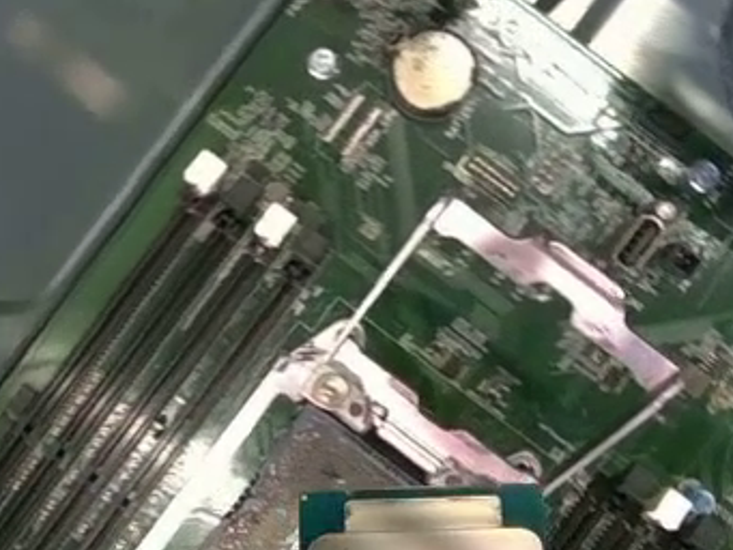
Estimate how far from the lens the socket located at (276, 508) is. Answer in m. Use a full sentence. Answer: The socket located at (276, 508) lies at roughly 0.21 m from the camera.
I'd like the distance from the camera to the cpu cover located at (555, 284). Answer in m. Use a full sentence. Answer: Judging by eye, the cpu cover located at (555, 284) is 0.21 m from the camera.
I'd like the distance from the camera to the surface at (676, 510). Answer in m. Use a full sentence. Answer: Seen from the camera, the surface at (676, 510) lies at a depth of 0.20 m.
Along the viewing direction, how far away is the surface at (458, 310)? Answer in m. Use a full sentence. Answer: The depth of the surface at (458, 310) is 0.21 m.
Camera-to-surface at (231, 31) range? Answer in m. Use a full sentence. Answer: Judging by eye, the surface at (231, 31) is 0.20 m from the camera.
Which sits in front relative to the camera, the surface at (39, 29) or the surface at (583, 439)? Use a full sentence. Answer: Comparing how far the surface at (39, 29) and the surface at (583, 439) are from the camera, the nearer is the surface at (39, 29).
distance camera the surface at (650, 497)
Answer in m. Use a full sentence. Answer: The camera's distance to the surface at (650, 497) comes out to 0.20 m.
The surface at (280, 540) is how far from the camera? Answer in m. Use a full sentence. Answer: The depth of the surface at (280, 540) is 0.21 m.
